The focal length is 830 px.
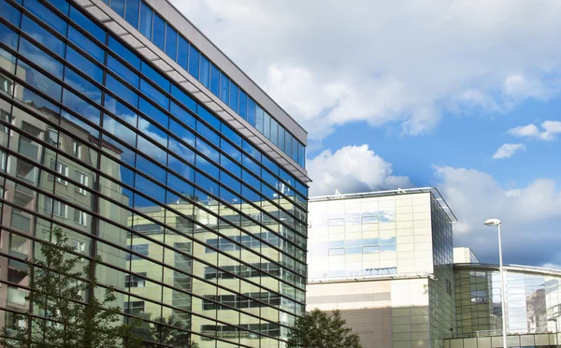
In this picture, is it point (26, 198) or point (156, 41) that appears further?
point (156, 41)

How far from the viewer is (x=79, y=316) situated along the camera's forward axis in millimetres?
25953

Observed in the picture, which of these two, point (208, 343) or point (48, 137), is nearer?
point (48, 137)

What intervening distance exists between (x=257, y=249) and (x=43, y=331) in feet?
75.3

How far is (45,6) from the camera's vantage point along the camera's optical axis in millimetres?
31406

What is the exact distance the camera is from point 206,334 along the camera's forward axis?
41781mm

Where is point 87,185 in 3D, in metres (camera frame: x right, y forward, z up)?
(-7.77, 33.22, -0.47)

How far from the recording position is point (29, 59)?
30.3m

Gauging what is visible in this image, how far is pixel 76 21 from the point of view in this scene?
33.4 m

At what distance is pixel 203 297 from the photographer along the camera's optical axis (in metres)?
41.8

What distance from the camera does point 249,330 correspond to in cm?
4675

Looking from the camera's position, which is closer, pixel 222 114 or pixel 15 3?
pixel 15 3

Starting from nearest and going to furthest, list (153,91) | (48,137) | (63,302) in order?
(63,302), (48,137), (153,91)

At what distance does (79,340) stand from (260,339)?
24.0m

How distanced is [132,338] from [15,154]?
7718 mm

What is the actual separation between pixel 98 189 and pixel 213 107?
12763mm

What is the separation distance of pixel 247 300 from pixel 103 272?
14748 mm

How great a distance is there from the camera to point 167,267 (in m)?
38.8

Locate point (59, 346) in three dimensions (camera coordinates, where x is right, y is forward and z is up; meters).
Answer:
(-6.58, 24.56, -5.13)

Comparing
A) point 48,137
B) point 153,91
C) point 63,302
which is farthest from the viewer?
point 153,91

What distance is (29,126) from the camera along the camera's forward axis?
98.9 ft

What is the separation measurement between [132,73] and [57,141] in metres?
6.90

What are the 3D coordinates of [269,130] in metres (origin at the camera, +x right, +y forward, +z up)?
(-0.69, 52.69, 2.78)
